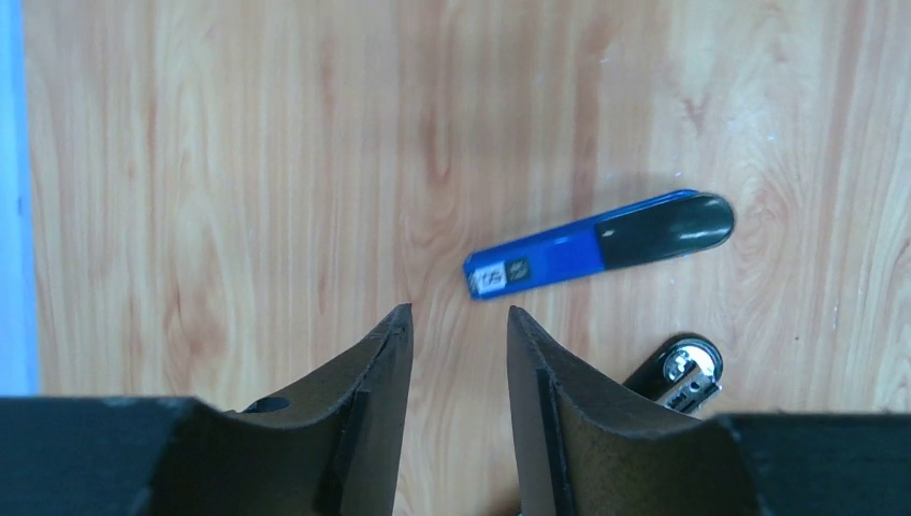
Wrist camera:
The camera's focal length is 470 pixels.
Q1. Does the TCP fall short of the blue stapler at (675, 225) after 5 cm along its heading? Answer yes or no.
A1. Yes.

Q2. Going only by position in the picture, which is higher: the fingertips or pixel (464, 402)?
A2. The fingertips.

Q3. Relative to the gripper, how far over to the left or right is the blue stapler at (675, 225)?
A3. 10.3 cm to the right.

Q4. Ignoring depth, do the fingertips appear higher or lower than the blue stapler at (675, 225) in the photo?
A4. Lower.

